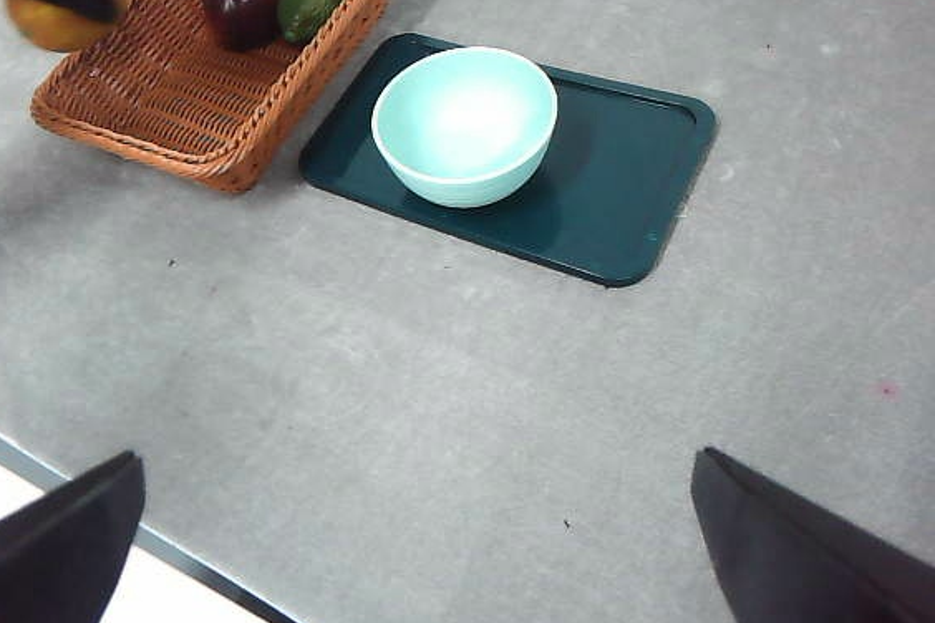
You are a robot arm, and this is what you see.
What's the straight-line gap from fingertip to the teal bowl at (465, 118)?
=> 0.436 meters.
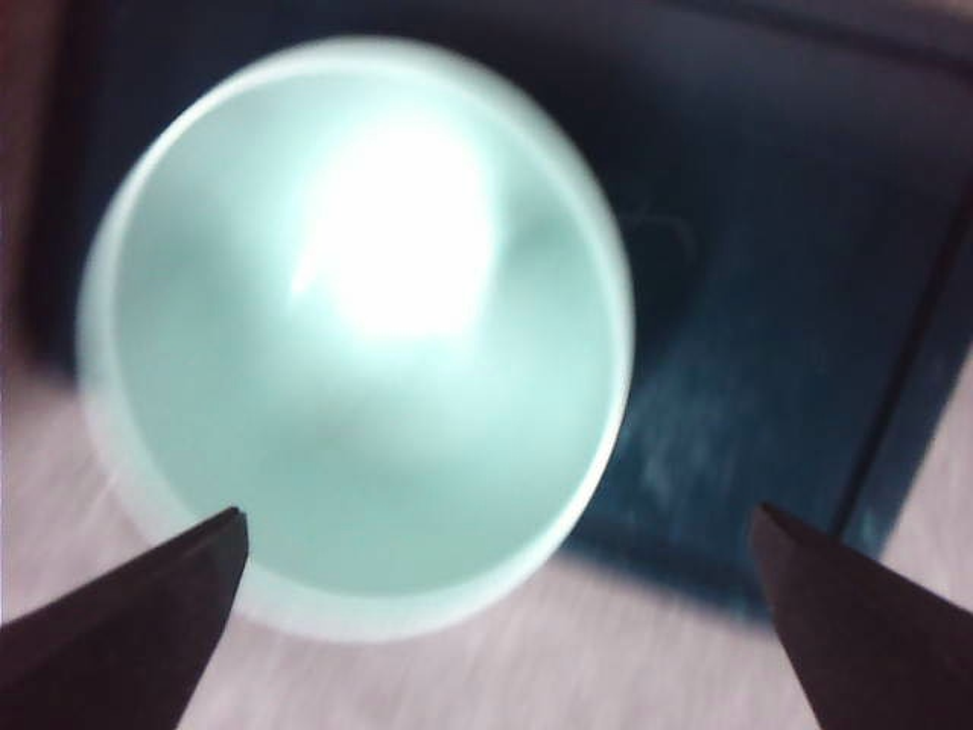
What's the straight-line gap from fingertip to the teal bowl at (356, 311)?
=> 0.095 meters.
